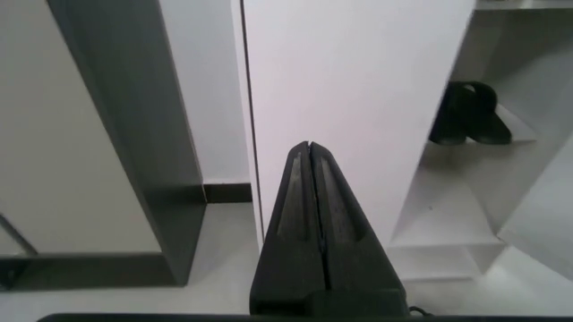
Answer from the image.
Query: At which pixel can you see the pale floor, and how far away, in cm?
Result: (x=224, y=241), 73.3 cm
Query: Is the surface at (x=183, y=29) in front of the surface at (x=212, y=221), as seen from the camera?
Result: Yes
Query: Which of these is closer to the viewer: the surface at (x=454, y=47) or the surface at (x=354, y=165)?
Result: The surface at (x=454, y=47)
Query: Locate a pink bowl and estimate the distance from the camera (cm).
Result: I can't answer that: there isn't a pink bowl in the photo.
